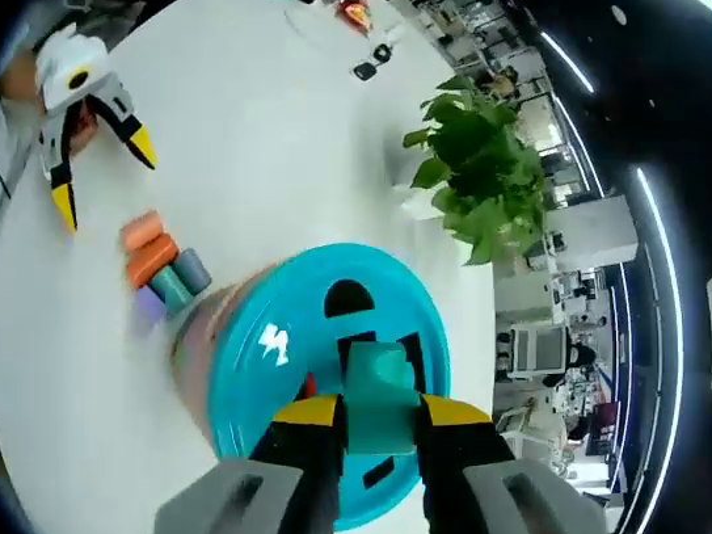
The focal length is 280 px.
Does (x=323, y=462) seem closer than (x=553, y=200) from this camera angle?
Yes

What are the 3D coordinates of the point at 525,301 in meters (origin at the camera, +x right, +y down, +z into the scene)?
(1.932, 0.384, 2.718)

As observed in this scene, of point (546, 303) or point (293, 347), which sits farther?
point (546, 303)

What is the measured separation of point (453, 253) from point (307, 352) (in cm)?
63.7

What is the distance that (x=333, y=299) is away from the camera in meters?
0.165

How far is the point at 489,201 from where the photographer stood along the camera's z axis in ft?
1.276

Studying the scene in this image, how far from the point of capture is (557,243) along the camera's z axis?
3710 mm

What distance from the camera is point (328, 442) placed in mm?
70

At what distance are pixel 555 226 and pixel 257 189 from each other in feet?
17.321

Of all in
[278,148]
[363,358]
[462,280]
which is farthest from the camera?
[462,280]

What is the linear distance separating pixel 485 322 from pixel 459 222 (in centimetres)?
51.0

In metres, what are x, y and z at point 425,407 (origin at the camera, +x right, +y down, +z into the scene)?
(0.027, 0.055, 0.095)

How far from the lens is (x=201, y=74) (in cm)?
29.7

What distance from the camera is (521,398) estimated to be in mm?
2203

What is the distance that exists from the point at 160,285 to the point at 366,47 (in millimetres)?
826

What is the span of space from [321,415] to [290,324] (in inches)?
2.44

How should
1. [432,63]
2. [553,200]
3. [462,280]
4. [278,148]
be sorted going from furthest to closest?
[553,200] → [432,63] → [462,280] → [278,148]

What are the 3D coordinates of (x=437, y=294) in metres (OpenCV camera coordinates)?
(0.187, 0.063, 0.613)

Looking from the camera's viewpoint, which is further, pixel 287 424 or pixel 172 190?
pixel 172 190

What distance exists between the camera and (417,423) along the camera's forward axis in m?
0.095

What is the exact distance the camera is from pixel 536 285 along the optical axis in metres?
2.681

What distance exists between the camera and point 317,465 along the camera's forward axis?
0.059m
